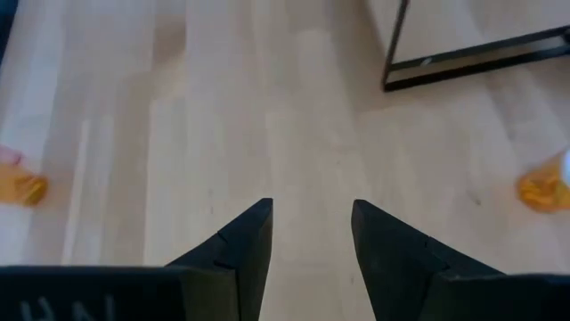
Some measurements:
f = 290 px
Approach-axis distance from fingertips to the smaller bottle at 545,183, please. (in cm) -> 11.5 centimeters
left or right for the smaller bottle at 545,183 -> right
